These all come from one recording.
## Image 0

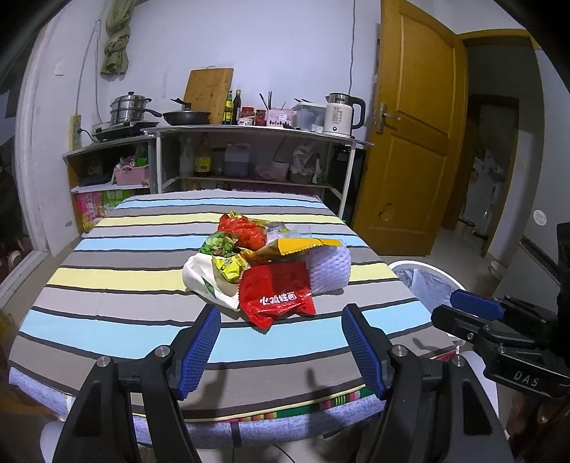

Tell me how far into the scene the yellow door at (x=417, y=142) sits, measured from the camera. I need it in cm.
about 105.9 cm
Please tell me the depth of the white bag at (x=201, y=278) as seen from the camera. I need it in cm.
about 23.2 cm
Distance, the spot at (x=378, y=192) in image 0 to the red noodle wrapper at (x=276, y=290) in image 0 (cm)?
about 119.3 cm
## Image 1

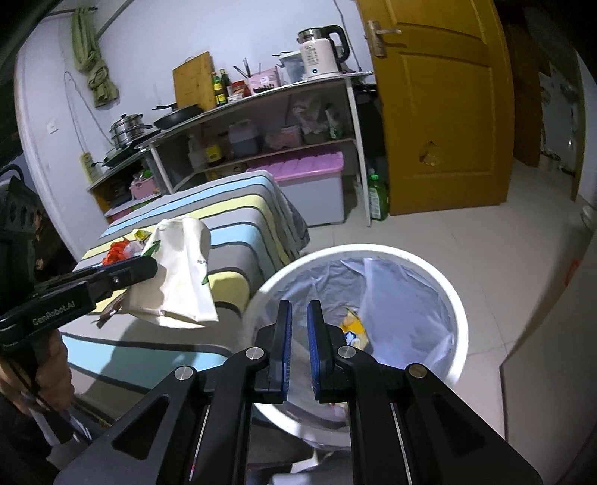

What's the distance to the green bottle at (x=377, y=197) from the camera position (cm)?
about 104.2 cm
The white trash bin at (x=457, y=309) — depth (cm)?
about 18.6 cm
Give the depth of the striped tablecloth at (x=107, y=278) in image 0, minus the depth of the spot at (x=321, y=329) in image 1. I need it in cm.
14.7 cm
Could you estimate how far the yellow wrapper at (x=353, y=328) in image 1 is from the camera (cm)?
about 33.4 cm
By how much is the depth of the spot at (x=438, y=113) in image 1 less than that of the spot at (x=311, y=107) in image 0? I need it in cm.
29.4 cm
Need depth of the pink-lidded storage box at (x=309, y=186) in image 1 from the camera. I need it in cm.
about 103.9 cm
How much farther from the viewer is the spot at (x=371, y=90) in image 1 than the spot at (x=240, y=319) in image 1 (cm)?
about 77.9 cm
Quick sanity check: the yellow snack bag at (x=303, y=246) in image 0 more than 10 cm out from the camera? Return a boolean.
true
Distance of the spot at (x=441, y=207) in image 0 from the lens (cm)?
about 132.6 cm
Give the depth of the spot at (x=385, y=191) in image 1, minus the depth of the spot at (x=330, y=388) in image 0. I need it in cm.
90.2 cm
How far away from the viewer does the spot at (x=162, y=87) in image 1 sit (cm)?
about 108.1 cm
